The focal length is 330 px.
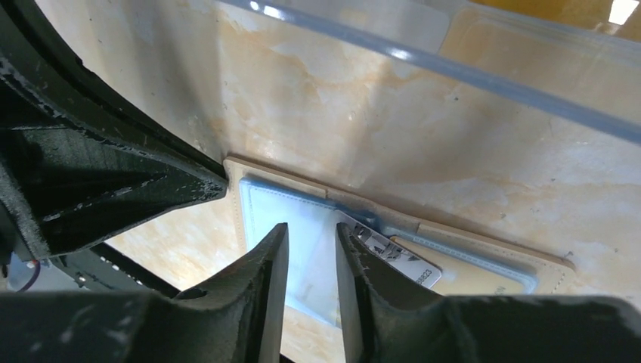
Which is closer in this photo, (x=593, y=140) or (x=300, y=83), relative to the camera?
(x=593, y=140)

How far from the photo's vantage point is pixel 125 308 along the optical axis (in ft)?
0.106

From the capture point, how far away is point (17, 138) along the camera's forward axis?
4.15 inches

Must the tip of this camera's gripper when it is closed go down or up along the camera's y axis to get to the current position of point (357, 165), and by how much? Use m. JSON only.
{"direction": "up", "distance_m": 0.028}

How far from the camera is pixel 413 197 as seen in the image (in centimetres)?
13.4

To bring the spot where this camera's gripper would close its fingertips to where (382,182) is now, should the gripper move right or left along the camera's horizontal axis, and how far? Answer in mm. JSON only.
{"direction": "right", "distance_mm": 30}

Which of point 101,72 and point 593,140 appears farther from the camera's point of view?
point 101,72

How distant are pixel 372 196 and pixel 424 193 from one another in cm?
2.3

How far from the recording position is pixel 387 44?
0.106 metres

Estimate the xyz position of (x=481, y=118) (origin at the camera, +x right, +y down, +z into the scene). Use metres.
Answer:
(0.052, -0.021, 0.106)

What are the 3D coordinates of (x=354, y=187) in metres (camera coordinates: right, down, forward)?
(0.015, 0.002, 0.146)

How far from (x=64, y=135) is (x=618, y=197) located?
0.184 meters

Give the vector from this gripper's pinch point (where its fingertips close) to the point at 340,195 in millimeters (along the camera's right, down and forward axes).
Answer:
(13, -15, 2)

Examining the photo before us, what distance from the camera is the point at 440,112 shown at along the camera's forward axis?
0.111 m

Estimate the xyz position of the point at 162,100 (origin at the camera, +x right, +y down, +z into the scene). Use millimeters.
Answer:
(-83, -44, 170)

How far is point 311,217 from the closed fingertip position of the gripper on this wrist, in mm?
13

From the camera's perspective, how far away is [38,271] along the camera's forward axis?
0.484 m

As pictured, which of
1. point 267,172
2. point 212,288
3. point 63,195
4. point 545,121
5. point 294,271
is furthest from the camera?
point 294,271

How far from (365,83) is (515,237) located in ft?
0.268

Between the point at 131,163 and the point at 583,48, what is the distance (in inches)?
6.19

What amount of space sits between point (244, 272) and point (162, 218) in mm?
183

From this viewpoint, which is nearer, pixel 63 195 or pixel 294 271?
pixel 63 195

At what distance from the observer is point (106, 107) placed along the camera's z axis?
12.4 centimetres

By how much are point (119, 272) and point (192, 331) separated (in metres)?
0.387

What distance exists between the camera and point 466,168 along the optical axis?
117 millimetres

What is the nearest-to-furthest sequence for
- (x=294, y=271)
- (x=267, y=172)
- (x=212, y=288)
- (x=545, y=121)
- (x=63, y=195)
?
(x=212, y=288), (x=545, y=121), (x=63, y=195), (x=267, y=172), (x=294, y=271)

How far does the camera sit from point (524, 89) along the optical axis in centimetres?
9.6
